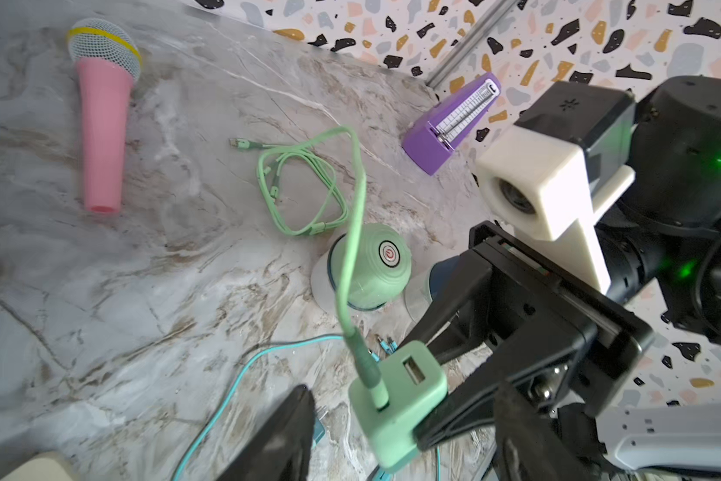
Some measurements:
[request] Tell the distance of the fingers tips to the pink toy microphone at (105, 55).
(A) 357cm
(B) 79cm
(C) 37cm
(D) 168cm
[reply] (C)
[request] How much space is there between your fingertips and the green plug adapter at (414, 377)?
[reply] 3cm.
[request] How far forward, along the gripper's axis, is the mint green grinder from the tips of the jaws?
(A) 20cm
(B) 33cm
[reply] (A)
[request] Does the mint green grinder appear on the left or right relative to the tool tip?
(A) left
(B) right
[reply] (A)
